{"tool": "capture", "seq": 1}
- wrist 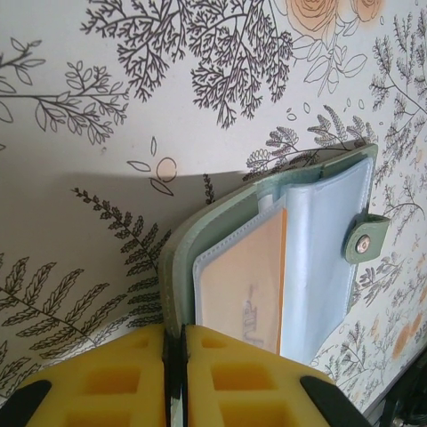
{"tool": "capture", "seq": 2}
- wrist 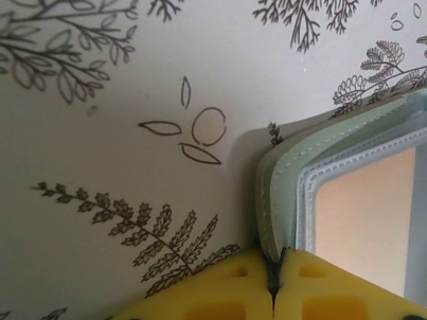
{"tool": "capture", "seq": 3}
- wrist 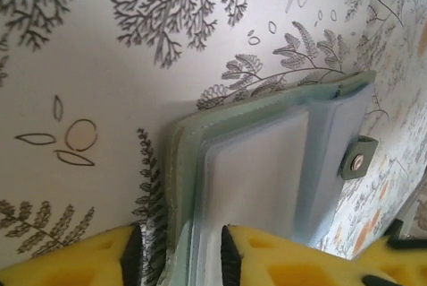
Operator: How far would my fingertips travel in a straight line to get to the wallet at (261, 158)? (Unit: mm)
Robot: I'd put it at 39 mm.
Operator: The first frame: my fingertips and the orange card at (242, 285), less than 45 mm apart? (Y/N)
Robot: Y
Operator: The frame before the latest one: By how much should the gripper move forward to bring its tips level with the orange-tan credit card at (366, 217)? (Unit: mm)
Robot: The orange-tan credit card at (366, 217) is 16 mm ahead.
